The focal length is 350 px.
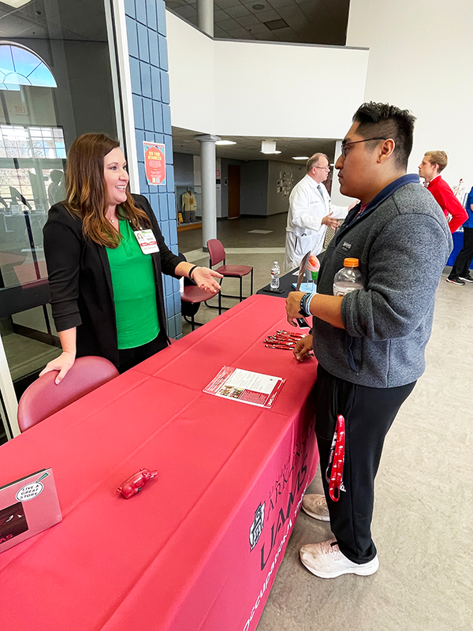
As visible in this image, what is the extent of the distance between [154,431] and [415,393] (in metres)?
2.28

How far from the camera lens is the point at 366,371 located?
3.19 ft

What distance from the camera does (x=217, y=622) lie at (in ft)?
2.47

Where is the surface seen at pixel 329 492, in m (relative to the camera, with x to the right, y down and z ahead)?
(0.31, 0.58, 1.14)

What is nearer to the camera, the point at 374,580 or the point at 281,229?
the point at 374,580

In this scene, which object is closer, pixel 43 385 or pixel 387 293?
pixel 387 293

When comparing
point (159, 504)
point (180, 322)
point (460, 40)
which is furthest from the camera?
point (460, 40)

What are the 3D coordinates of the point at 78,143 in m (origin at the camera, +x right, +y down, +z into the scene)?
(-0.61, -0.67, 1.34)

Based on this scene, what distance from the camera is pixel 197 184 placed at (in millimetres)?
12180

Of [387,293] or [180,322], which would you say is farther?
[180,322]

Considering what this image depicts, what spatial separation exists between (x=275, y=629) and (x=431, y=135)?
301 inches

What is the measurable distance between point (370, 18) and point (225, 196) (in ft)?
26.9

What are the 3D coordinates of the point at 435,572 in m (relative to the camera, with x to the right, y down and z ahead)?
(0.80, 1.03, 1.39)

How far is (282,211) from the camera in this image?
17.0 meters

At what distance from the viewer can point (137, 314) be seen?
1.54 m

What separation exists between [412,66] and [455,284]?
4.02 metres

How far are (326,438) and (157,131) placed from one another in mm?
2493

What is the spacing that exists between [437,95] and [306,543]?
24.7ft

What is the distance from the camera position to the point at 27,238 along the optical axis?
2.42 meters

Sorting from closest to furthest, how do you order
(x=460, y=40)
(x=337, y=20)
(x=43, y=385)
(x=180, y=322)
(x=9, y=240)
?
1. (x=43, y=385)
2. (x=9, y=240)
3. (x=180, y=322)
4. (x=460, y=40)
5. (x=337, y=20)

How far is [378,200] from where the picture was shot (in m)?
0.91

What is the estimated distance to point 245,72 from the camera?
6.40 metres

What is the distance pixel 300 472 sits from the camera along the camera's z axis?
1.36m
